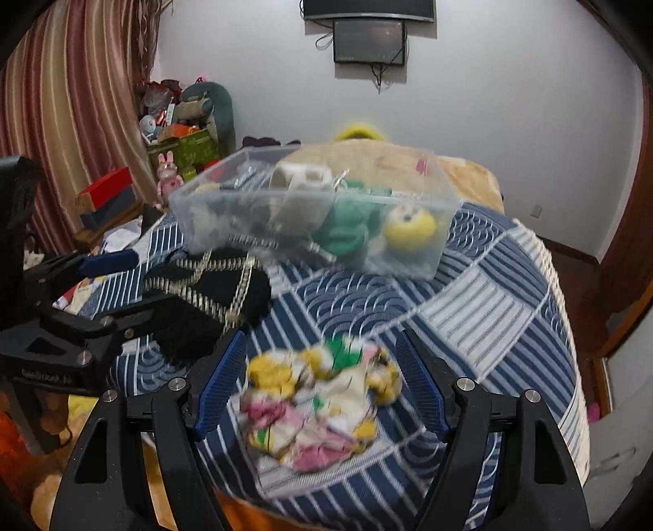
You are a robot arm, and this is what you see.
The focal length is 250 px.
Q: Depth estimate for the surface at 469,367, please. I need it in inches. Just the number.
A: 5
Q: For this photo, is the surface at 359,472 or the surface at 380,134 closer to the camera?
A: surface at 359,472
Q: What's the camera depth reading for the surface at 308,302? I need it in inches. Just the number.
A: 8
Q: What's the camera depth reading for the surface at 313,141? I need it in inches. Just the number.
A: 59
